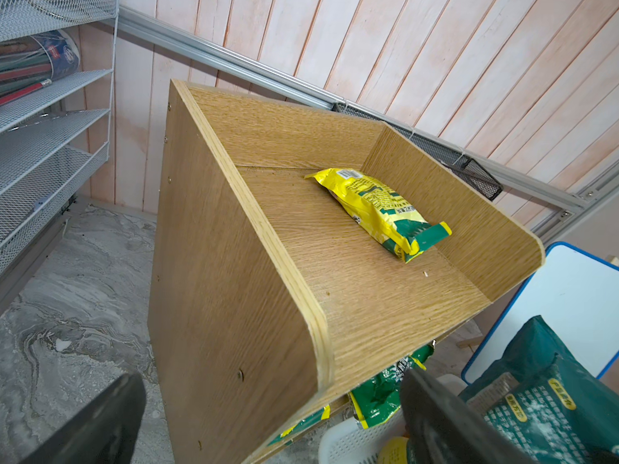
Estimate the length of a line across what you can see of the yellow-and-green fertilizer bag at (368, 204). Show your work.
Physical size ≈ 14.7 cm
Edges: (320, 171), (431, 246)
Size in pixels = √((431 − 320)² + (246 − 171)²) = 134 px
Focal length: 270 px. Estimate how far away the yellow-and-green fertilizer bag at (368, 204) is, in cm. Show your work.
Distance = focal length × physical size ÷ size in pixels = 270 × 14.7 ÷ 134 = 29.6 cm
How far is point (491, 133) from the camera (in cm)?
59.1
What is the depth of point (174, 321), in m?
0.311
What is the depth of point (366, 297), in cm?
24.4
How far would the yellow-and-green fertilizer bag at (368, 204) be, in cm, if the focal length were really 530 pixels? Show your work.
Distance = focal length × physical size ÷ size in pixels = 530 × 14.7 ÷ 134 = 58.1 cm
